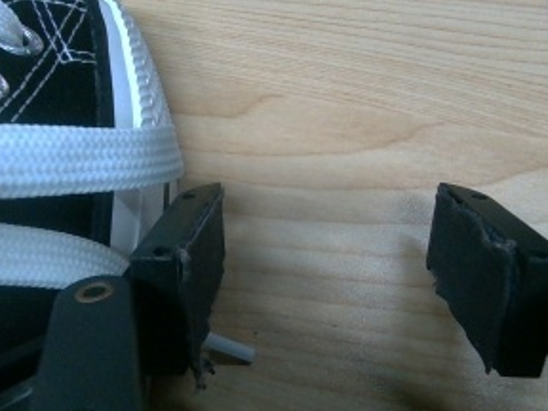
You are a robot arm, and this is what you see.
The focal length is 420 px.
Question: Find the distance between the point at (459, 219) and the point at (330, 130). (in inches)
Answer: 2.4 inches

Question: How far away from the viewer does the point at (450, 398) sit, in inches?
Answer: 3.7 inches

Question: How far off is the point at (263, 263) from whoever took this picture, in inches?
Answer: 4.4 inches

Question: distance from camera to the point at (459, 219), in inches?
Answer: 3.2 inches

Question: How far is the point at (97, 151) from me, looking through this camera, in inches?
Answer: 3.0 inches

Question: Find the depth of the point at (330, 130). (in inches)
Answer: 5.2 inches

